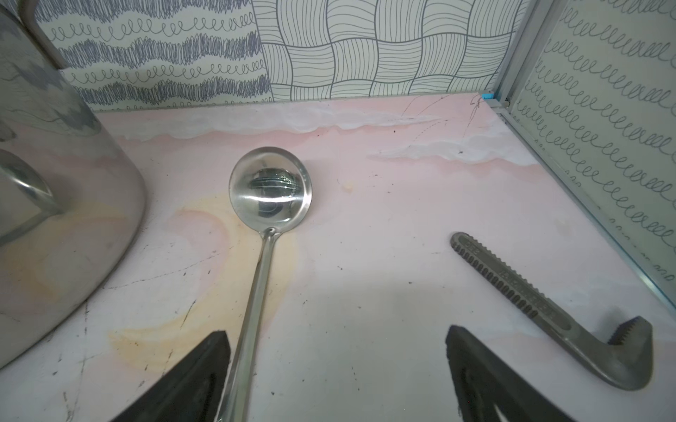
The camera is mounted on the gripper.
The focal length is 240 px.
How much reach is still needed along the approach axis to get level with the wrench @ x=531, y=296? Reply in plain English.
Counting only the direction the gripper points, the wrench @ x=531, y=296 is ahead of the jaw tips by 0.061 meters.
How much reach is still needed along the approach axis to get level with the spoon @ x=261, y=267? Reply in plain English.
Counting only the direction the gripper points, the spoon @ x=261, y=267 is ahead of the jaw tips by 0.092 meters.
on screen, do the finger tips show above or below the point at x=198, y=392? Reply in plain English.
In the photo, the finger tips are above the point at x=198, y=392.
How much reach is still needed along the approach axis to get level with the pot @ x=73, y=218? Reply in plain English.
Counting only the direction the gripper points, the pot @ x=73, y=218 is ahead of the jaw tips by 0.081 meters.
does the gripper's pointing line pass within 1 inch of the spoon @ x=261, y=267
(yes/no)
no
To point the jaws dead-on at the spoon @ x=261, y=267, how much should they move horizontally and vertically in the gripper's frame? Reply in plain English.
In the gripper's frame, pointing the fingers straight at the spoon @ x=261, y=267 calls for a shift of 0.062 meters left and 0.042 meters down.
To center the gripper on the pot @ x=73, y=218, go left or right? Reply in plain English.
Aligning the TCP with the pot @ x=73, y=218 requires a shift to the left.
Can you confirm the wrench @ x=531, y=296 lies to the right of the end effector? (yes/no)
yes
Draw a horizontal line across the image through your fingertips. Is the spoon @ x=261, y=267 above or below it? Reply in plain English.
The spoon @ x=261, y=267 appears above the fingertips in the image.
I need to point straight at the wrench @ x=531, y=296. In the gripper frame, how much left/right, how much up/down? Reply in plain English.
To line the gripper up with the wrench @ x=531, y=296 in its own frame, it should move 0.138 meters right and 0.040 meters down.
